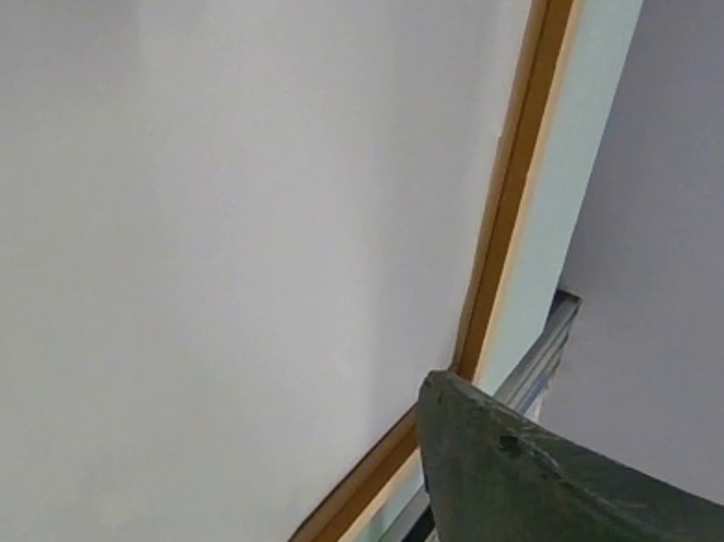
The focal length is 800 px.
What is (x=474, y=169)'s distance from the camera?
14.21 inches

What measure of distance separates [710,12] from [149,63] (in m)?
0.487

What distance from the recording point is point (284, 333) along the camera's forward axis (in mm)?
250

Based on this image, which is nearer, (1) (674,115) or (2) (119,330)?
(2) (119,330)

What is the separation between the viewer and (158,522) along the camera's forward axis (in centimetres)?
22.2

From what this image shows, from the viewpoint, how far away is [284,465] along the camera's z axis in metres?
0.294

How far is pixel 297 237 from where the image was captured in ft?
0.766

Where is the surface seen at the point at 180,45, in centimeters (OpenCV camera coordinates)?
(-3.6, -4.5, 15.7)

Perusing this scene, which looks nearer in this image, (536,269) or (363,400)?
(363,400)

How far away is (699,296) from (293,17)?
541 millimetres

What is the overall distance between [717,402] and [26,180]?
0.661 m

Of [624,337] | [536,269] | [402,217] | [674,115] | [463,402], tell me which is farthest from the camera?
[624,337]

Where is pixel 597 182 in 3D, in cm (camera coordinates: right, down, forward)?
(17.2, -6.7, 64.5)

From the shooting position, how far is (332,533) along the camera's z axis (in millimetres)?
338

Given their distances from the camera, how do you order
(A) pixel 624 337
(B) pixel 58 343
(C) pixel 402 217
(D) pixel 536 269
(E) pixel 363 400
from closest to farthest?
(B) pixel 58 343, (C) pixel 402 217, (E) pixel 363 400, (D) pixel 536 269, (A) pixel 624 337

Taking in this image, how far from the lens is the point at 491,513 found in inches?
4.48

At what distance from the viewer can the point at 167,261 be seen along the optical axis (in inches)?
7.02

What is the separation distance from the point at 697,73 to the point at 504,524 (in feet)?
1.728

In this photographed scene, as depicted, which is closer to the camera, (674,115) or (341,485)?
(341,485)

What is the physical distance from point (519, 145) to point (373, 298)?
9.9cm

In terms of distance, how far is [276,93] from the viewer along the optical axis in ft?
0.635

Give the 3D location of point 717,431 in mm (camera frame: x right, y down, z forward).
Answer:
(282, 131, 705)

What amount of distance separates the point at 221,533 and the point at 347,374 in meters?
0.081
